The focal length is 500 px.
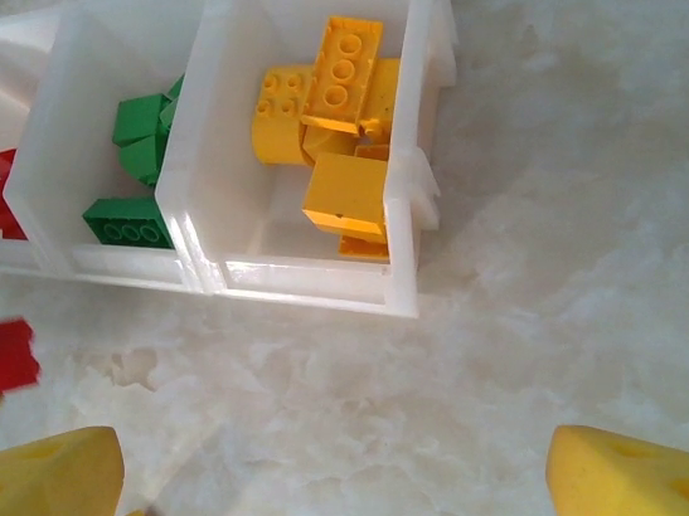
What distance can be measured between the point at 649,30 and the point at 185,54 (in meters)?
0.284

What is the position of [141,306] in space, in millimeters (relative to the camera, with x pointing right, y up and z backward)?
(-138, -33, -334)

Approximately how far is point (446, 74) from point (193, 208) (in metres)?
0.161

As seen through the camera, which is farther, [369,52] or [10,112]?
[10,112]

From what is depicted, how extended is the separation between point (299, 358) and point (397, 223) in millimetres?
113

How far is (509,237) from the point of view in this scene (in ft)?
0.852

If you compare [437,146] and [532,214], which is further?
[437,146]

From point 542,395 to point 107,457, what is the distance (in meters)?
0.202

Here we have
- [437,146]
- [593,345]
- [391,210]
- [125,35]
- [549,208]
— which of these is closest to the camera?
[391,210]

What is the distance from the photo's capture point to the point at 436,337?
0.258m

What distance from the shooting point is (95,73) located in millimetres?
323

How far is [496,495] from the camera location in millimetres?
228

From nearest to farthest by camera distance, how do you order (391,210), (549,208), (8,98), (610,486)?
(610,486) < (391,210) < (549,208) < (8,98)

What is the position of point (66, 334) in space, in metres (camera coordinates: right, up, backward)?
(-0.202, -0.055, -0.352)

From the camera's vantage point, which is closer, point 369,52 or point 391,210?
point 391,210

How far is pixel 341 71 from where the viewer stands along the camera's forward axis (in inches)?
10.69

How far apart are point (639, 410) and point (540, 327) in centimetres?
5.3

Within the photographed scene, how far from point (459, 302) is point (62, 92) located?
0.892 feet

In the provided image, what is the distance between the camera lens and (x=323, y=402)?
0.270 meters

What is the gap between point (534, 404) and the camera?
233 millimetres

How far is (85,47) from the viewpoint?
31.6 centimetres

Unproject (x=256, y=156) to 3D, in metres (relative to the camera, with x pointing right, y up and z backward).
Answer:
(-0.052, 0.059, -0.290)

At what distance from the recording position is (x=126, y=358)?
1.071ft
